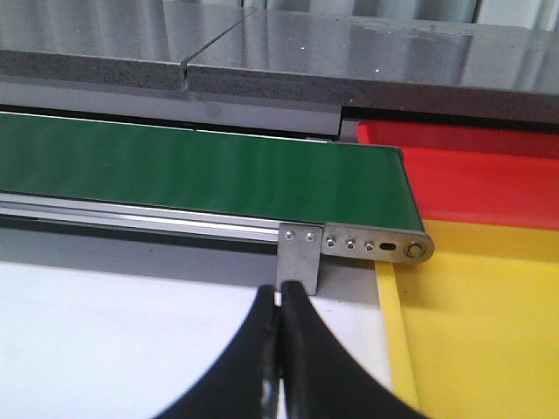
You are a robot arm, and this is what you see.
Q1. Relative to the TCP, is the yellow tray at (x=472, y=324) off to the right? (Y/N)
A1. Y.

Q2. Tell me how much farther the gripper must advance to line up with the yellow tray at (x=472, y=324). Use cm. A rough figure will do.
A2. Around 18 cm.

